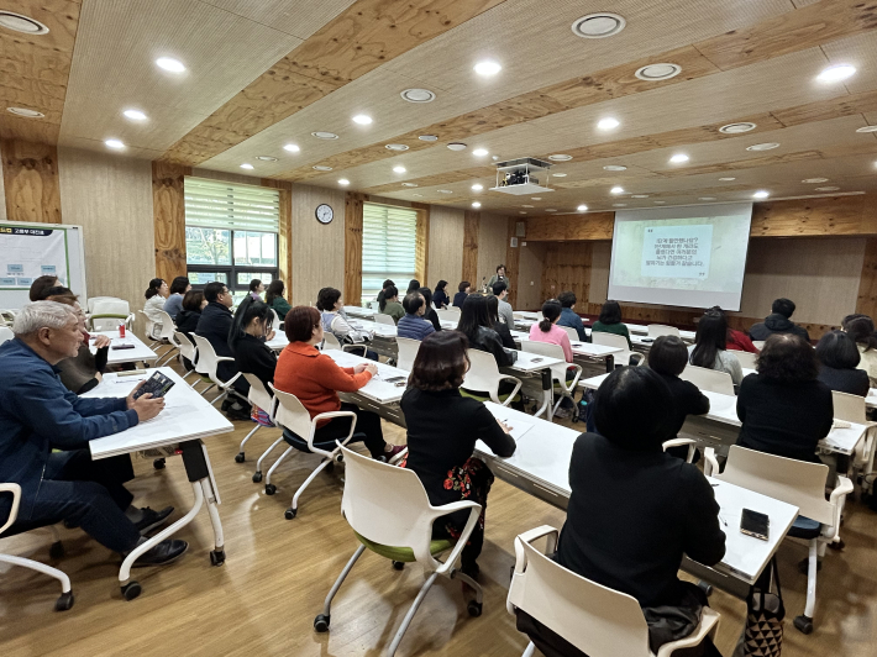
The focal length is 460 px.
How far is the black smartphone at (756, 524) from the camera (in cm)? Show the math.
Edges: (740, 520), (769, 528)
Actual size across the view ≈ 9.5 cm
Apparent size = √((769 − 740)² + (528 − 520)²) = 30 px
Distance = focal length × actual size ÷ apparent size = 460 × 9.5 ÷ 30 = 145.7 cm
